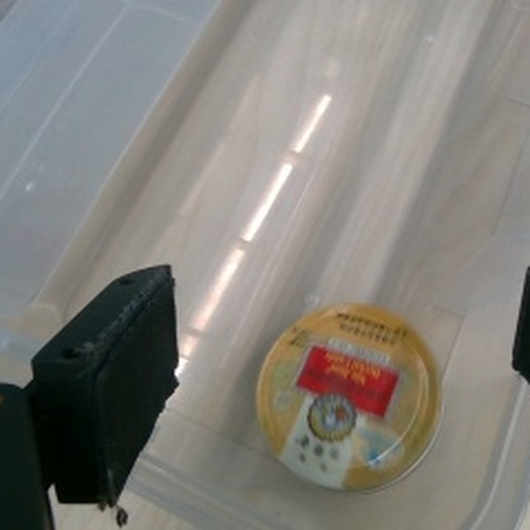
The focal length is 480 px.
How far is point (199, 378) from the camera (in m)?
0.22
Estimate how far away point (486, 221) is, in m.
0.24
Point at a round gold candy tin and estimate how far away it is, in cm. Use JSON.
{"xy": [347, 391], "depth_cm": 18.6}
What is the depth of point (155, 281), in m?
0.09
